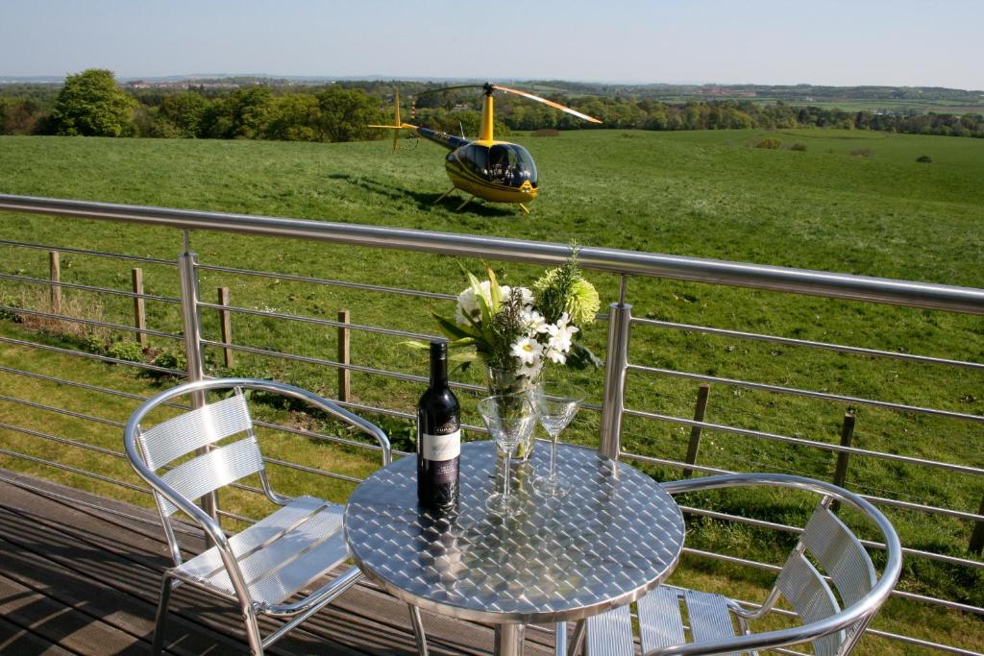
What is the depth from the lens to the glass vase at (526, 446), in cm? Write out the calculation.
Edge pixels: (490, 366), (527, 459)
Real span parallel to the image plane ≈ 21.1 cm
Span in the image = sqrt((527 - 490)^2 + (459 - 366)^2) = 100 px
Focal length ≈ 770 px
Depth = focal length * real span / span in the image = 770 * 21.1 / 100 = 162.5 cm
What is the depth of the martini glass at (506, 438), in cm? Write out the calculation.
Edge pixels: (504, 395), (515, 516)
Real span parallel to the image plane ≈ 26.1 cm
Span in the image = sqrt((515 - 504)^2 + (516 - 395)^2) = 121 px
Depth = focal length * real span / span in the image = 770 * 26.1 / 121 = 166.1 cm
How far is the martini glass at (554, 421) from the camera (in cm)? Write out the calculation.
Edge pixels: (562, 383), (543, 490)
Real span parallel to the image plane ≈ 24.4 cm
Span in the image = sqrt((562 - 543)^2 + (490 - 383)^2) = 109 px
Depth = focal length * real span / span in the image = 770 * 24.4 / 109 = 172.4 cm
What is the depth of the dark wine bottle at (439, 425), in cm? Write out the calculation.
Edge pixels: (439, 338), (439, 514)
Real span parallel to the image plane ≈ 36.8 cm
Span in the image = 514 - 338 = 176 px
Depth = focal length * real span / span in the image = 770 * 36.8 / 176 = 161.0 cm
